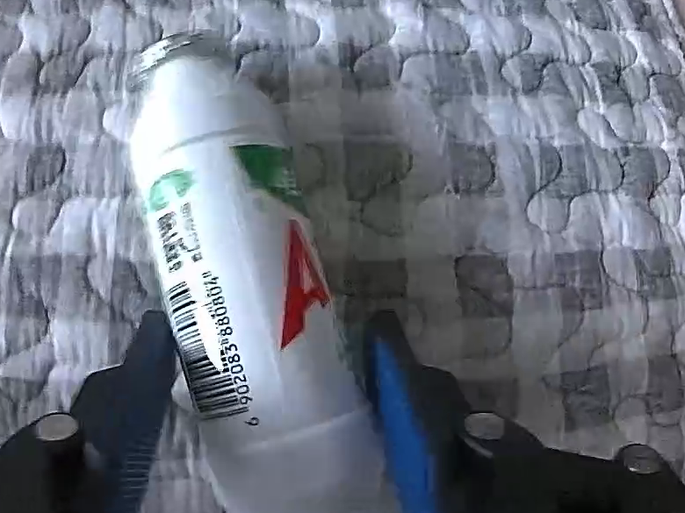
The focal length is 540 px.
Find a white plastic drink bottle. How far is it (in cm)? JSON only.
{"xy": [294, 459], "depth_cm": 9.2}
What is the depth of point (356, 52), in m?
0.161
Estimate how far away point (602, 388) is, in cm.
12.5
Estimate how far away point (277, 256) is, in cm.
10.5
